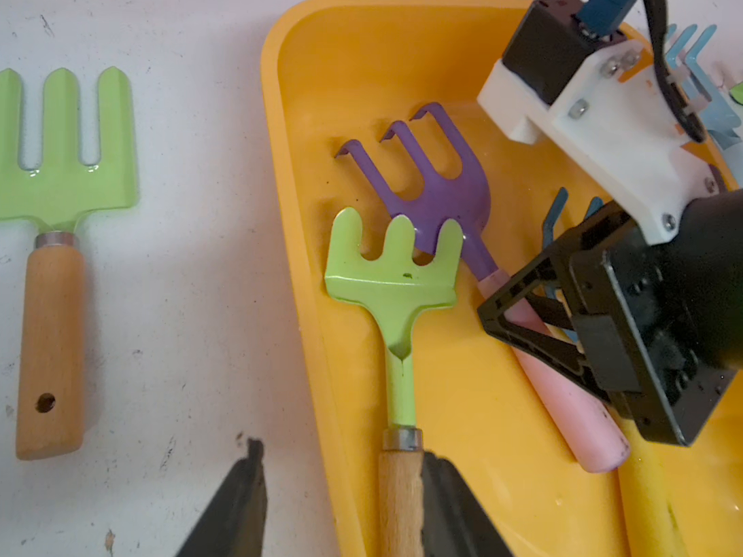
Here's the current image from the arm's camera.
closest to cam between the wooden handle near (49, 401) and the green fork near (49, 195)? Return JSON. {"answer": "wooden handle"}
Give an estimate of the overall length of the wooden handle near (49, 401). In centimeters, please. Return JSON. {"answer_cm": 8.1}
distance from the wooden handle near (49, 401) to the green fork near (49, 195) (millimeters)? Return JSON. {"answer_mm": 97}
